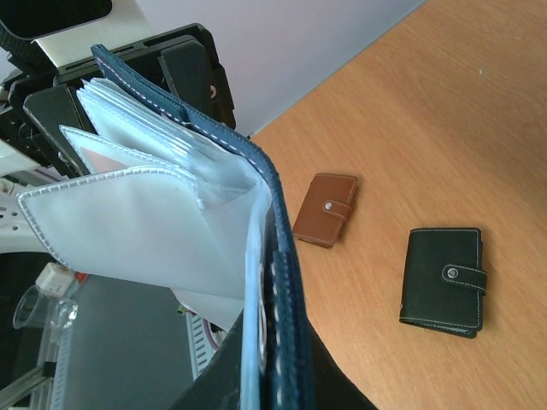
Input: Estimate the physical length of the card holder at pixel column 445, row 279 from the picture. [inches] Roughly is fine.
Output: 4
